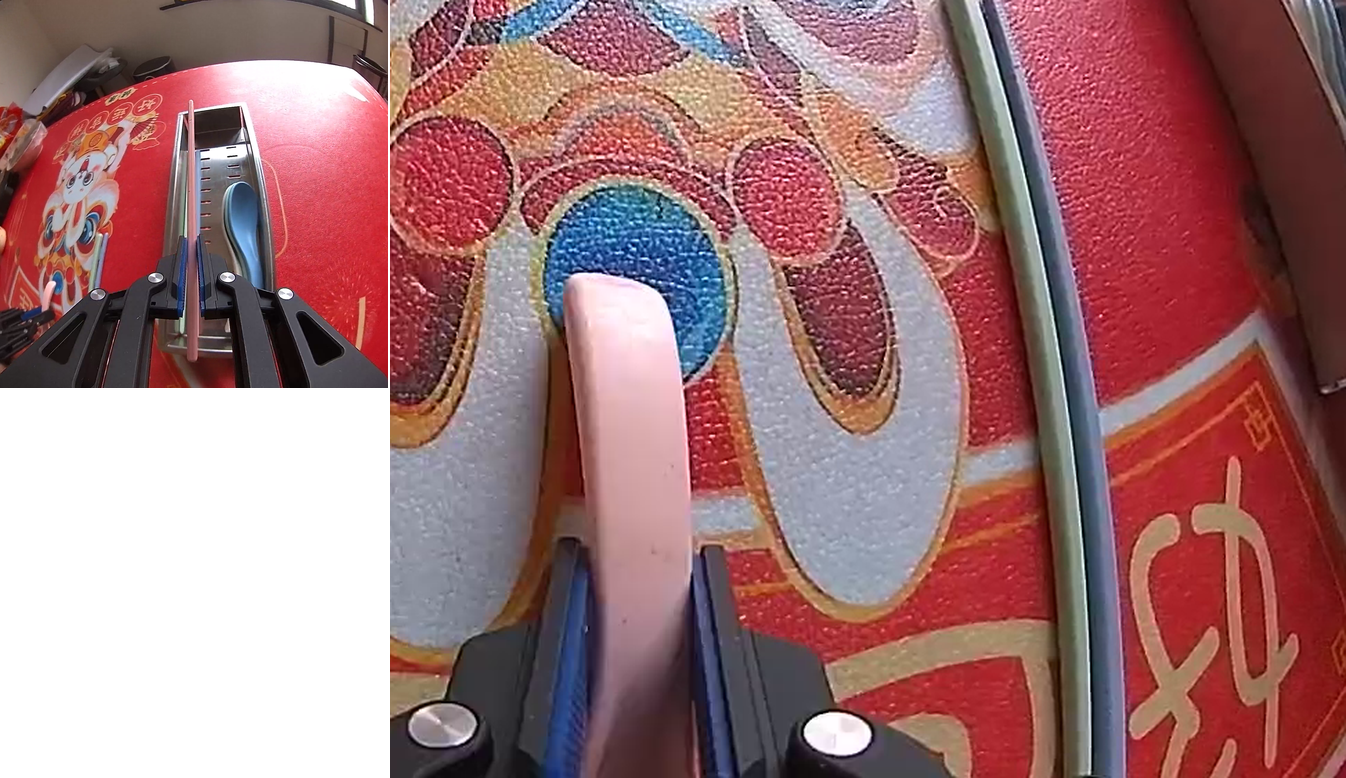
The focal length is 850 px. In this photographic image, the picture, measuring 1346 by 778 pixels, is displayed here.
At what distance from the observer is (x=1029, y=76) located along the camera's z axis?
21.4 cm

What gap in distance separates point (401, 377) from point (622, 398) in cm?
3.6

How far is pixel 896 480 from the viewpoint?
0.520 ft

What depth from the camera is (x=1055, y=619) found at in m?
0.170

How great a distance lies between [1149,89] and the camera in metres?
0.244

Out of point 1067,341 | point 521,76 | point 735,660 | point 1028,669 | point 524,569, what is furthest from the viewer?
point 1067,341

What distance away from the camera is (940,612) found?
0.157m

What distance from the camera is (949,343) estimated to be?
0.174 metres

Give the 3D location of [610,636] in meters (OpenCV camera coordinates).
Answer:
(-0.033, 0.034, 0.108)

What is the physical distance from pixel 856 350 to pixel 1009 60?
0.307 feet

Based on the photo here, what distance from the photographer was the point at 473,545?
11.7 cm

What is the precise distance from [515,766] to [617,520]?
45 millimetres

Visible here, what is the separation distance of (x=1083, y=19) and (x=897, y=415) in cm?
15.1

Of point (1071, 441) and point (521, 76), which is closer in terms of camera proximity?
point (521, 76)

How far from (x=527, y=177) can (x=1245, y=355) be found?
19.4cm

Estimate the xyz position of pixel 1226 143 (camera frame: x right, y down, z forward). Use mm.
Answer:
(124, -77, 260)

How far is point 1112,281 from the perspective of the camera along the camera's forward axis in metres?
0.207

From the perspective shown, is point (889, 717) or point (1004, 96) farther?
point (1004, 96)

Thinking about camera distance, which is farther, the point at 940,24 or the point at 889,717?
the point at 940,24

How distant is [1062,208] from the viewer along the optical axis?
204 millimetres

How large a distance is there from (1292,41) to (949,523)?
7.82 inches

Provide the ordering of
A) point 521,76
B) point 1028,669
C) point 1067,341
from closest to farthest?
1. point 521,76
2. point 1028,669
3. point 1067,341

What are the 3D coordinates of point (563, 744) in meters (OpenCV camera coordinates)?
(-0.029, 0.036, 0.076)
